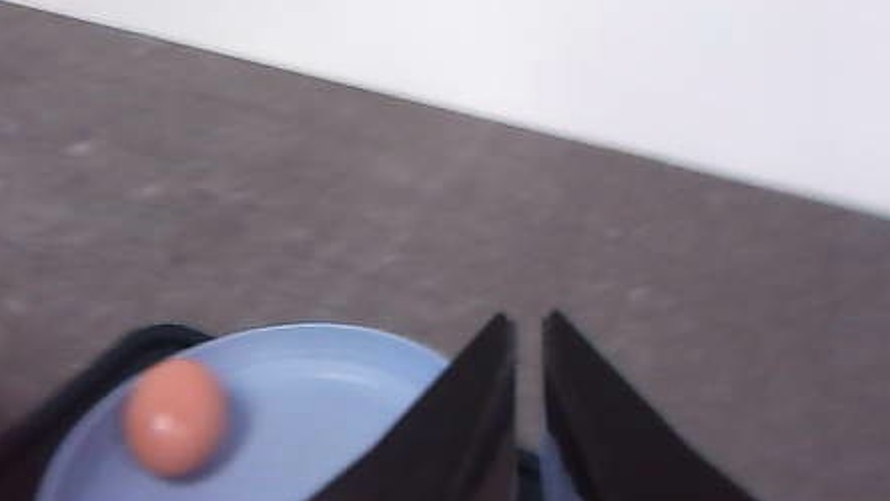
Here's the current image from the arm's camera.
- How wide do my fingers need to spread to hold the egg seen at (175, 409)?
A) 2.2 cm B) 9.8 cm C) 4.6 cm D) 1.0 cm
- C
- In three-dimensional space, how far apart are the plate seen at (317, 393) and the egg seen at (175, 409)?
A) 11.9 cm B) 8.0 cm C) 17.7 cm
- B
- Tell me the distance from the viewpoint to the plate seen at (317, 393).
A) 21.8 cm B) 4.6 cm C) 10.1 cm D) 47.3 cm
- D
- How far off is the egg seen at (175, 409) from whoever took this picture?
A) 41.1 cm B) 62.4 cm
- A
